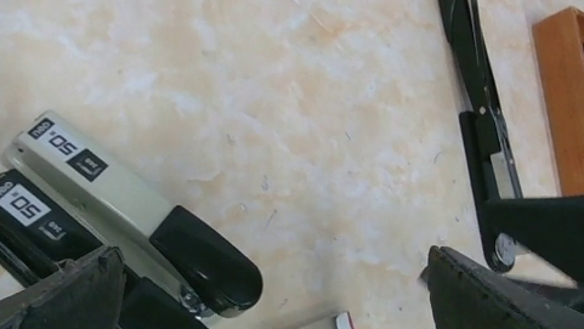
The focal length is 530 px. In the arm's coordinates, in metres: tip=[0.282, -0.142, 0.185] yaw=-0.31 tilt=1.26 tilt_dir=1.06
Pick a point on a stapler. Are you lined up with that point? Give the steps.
Stapler: pixel (207, 273)
Where the gripper would land, going straight down: (146, 303)
Gap right in the picture ≈ 0.029 m
Gap up in the picture ≈ 0.017 m
Picture right, in the arm's axes = (cos(yaw), sin(yaw)) = (cos(-0.31), sin(-0.31)) = (0.952, -0.305)
Picture up, in the arm's axes = (-sin(yaw), cos(yaw)) = (0.305, 0.952)
Move = gap right × picture right + gap up × picture up = 0.029 × (0.952, -0.305) + 0.017 × (0.305, 0.952) = (0.033, 0.007) m
Target = tip + move = (0.282, -0.142) + (0.033, 0.007) = (0.315, -0.135) m
Length of the move = √(0.033² + 0.007²) = 0.034 m
Lined up (within 0.02 m)? 0.034 ≥ 0.02, so no
